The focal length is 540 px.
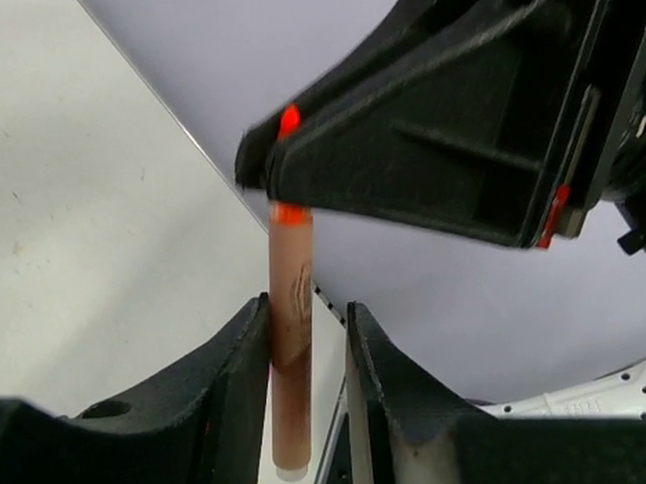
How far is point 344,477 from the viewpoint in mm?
544

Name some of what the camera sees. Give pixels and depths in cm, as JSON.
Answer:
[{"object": "pen", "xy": [290, 355], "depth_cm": 13.2}]

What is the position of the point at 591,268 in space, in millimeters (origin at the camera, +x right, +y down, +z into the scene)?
(347, 34, 689)

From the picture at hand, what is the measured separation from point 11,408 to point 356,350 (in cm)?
7.6

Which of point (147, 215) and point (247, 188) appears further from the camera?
point (147, 215)

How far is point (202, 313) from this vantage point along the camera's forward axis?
52.5 centimetres

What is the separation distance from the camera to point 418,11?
5.88 inches

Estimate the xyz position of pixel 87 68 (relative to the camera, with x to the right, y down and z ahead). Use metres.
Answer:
(-0.249, -0.184, 0.574)

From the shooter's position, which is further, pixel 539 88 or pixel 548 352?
pixel 548 352

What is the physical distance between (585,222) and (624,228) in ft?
0.152

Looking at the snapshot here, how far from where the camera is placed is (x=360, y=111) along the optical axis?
0.123 m

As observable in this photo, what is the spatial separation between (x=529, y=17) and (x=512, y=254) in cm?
61.1

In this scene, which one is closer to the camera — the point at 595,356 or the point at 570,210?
the point at 570,210

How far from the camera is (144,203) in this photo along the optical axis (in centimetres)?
53.8

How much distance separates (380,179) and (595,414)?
42.1cm

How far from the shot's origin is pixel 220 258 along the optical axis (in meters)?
0.595

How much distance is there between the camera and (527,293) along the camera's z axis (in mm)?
726

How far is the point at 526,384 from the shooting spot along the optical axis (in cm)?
79.2
